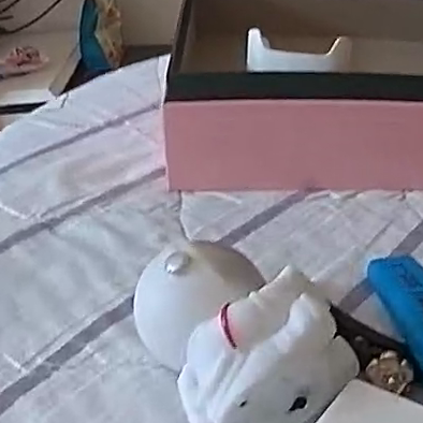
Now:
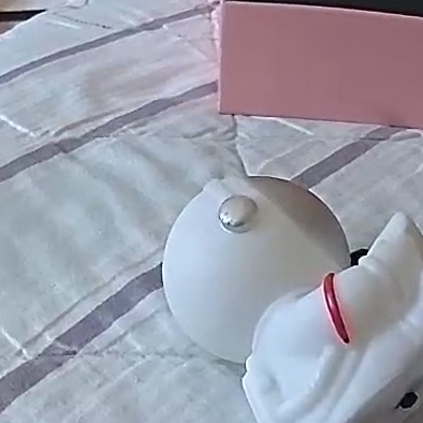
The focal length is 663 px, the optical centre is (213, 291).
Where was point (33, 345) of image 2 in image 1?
[29, 364]
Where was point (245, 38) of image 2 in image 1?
[184, 132]
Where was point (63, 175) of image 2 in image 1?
[48, 245]
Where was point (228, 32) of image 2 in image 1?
[169, 129]
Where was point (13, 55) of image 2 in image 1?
[3, 153]
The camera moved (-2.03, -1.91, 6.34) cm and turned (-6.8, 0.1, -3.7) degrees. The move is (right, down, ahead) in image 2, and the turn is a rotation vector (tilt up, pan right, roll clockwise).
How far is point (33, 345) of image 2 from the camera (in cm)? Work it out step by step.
Match in image 1: (29, 364)
Lens distortion: too large to triangulate
Depth ~ 16.1 cm
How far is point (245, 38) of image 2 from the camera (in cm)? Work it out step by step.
Match in image 1: (184, 132)
Lens distortion: too large to triangulate
Depth ~ 22.6 cm
